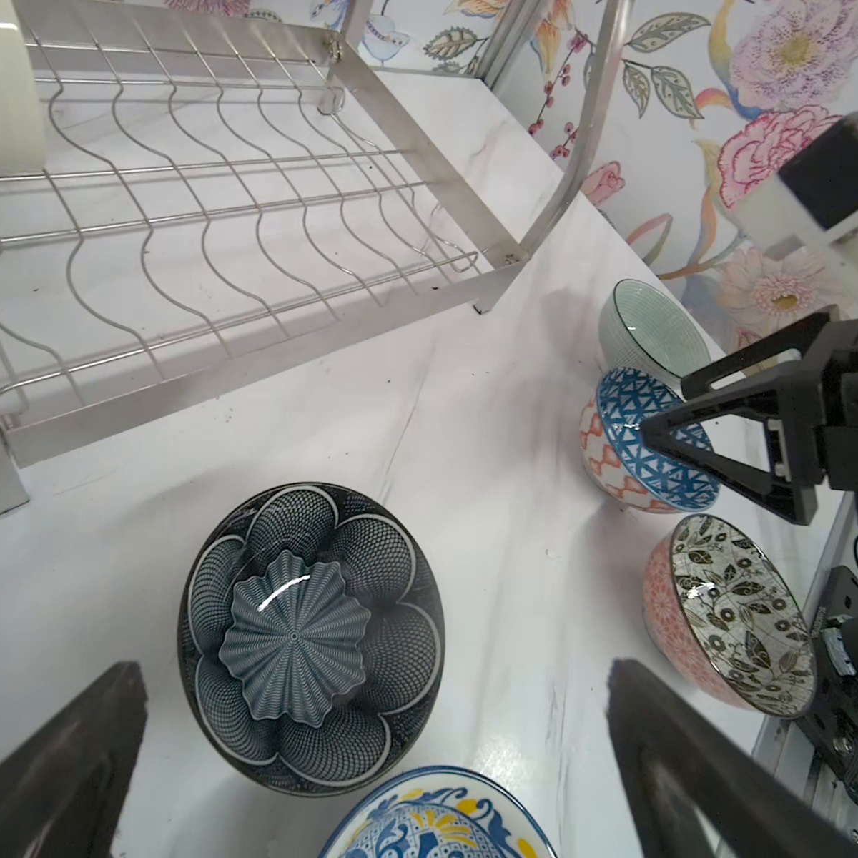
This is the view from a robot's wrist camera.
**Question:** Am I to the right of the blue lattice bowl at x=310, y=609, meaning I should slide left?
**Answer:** yes

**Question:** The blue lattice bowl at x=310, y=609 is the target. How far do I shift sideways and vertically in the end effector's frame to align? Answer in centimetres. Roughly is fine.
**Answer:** It's 3 cm to the left and 10 cm down in the gripper's frame.

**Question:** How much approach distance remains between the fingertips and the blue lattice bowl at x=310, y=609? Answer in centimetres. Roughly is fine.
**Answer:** 12 cm ahead.

